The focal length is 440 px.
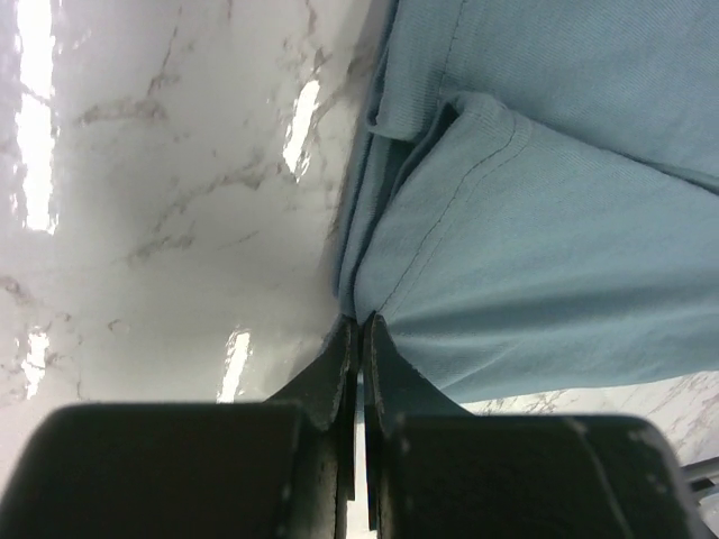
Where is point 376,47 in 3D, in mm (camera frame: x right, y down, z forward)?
(3, -54, 106)

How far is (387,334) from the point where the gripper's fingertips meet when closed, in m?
0.026

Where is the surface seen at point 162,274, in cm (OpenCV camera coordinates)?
(-5.4, 0.1, 11.7)

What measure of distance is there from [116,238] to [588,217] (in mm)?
158

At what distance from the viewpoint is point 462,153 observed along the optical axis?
132 millimetres

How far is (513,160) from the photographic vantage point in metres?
0.140

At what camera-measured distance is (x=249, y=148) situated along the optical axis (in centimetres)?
10.8

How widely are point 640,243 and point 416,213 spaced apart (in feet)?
0.375

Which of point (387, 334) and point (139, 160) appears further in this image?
point (387, 334)

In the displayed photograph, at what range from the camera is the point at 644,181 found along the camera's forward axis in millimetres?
166

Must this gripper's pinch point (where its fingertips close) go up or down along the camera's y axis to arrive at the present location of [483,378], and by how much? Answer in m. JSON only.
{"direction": "down", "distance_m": 0.032}

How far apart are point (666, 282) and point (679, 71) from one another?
0.358 feet

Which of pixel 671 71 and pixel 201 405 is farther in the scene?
pixel 671 71

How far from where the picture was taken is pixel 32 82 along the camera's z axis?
84mm

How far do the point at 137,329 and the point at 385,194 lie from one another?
0.081 meters

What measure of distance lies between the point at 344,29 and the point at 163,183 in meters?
0.056

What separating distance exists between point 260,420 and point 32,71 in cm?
9.0

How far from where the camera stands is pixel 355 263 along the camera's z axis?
141 mm

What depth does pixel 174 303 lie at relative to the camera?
123mm

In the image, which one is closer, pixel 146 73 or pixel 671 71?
pixel 146 73

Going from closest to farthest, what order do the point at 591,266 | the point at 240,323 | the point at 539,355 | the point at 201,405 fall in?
the point at 201,405 < the point at 240,323 < the point at 591,266 < the point at 539,355

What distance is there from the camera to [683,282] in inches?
8.56

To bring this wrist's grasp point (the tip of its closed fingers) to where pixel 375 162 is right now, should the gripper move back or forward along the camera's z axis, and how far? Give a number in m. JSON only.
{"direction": "back", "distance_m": 0.025}

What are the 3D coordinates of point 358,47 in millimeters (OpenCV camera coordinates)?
(-2, -53, 104)

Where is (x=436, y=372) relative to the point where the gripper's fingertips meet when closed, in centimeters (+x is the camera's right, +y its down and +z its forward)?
(3.1, 2.4, 3.5)

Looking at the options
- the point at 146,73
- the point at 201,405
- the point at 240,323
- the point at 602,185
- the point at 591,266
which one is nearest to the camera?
the point at 201,405

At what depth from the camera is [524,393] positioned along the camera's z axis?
225 millimetres
